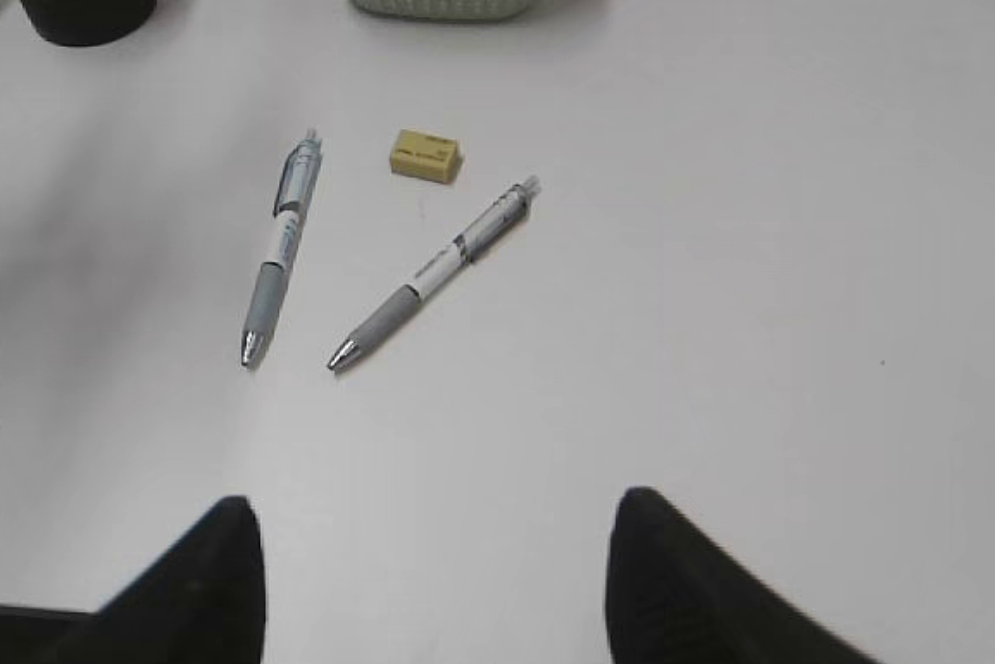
Operator: In the real world, how wide is the eraser near (421, 156)?
Robot: Around 23 millimeters.
Operator: Next: overall length of the eraser near (421, 156).
Robot: Around 35 millimeters.
Operator: Depth reading at the eraser near (421, 156)?
Robot: Around 434 millimeters.
